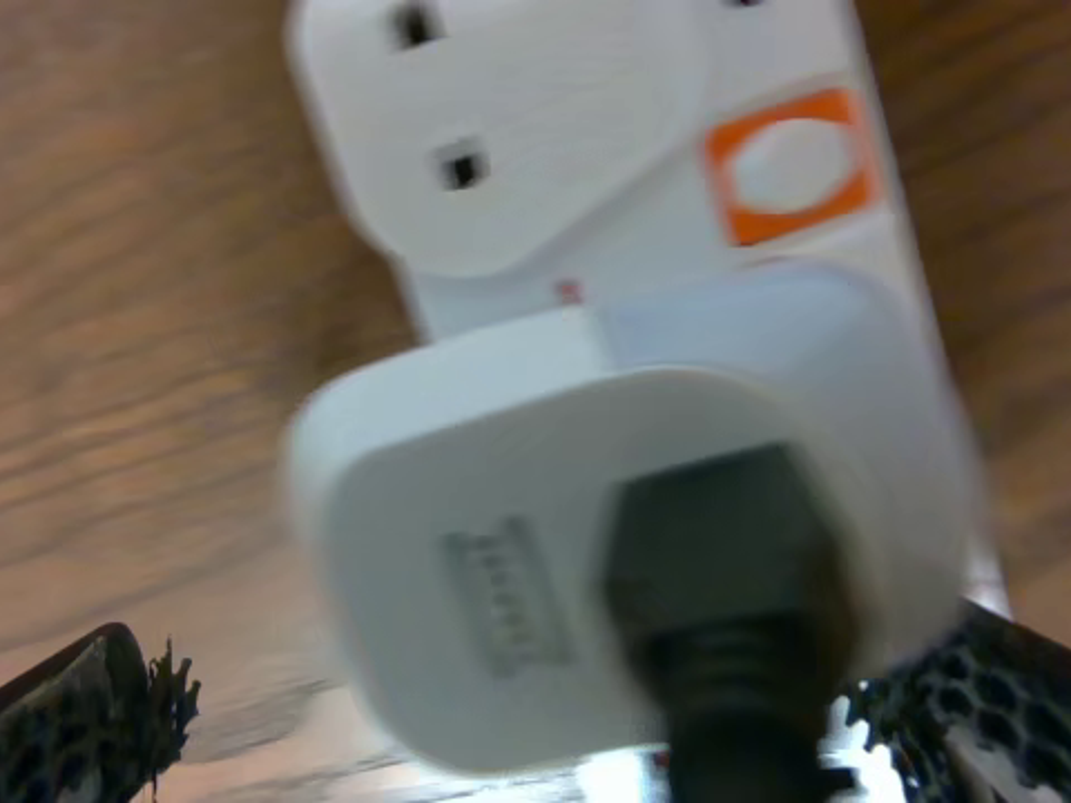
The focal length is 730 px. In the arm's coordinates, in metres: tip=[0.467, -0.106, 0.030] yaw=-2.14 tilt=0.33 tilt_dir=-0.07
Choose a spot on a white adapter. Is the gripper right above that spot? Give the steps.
White adapter: pixel (469, 449)
Spot straight below the gripper: (482, 663)
Gap right in the image ≈ 0.002 m
Gap up in the image ≈ 0.034 m
Image right, in the arm's axes = (cos(yaw), sin(yaw)) = (cos(-2.14), sin(-2.14)) = (-0.539, -0.842)
Image up, in the arm's axes = (-sin(yaw), cos(yaw)) = (0.842, -0.539)
Move = gap right * image right + gap up * image up = 0.002 * (-0.539, -0.842) + 0.034 * (0.842, -0.539) = (0.028, -0.020) m
New position = tip + move = (0.467, -0.106) + (0.028, -0.020) = (0.495, -0.126) m
Distance to move = sqrt(0.028^2 + (-0.020)^2) = 0.034 m
Lined up (within 0.02 m)? 0.034 >= 0.02, so no
